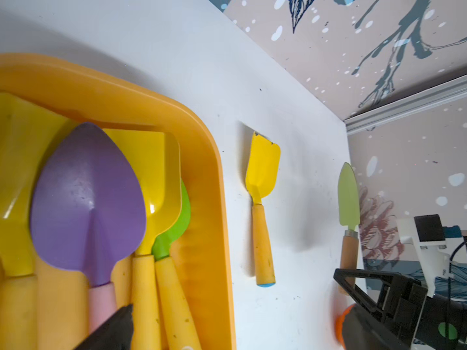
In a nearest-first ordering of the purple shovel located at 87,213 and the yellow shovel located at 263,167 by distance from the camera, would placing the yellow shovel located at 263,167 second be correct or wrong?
correct
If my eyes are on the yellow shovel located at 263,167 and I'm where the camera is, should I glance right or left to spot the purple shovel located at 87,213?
left
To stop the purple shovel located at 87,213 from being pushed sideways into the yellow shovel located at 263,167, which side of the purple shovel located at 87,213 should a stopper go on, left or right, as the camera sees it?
right
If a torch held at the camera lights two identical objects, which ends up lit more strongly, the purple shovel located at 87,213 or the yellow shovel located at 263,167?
the purple shovel
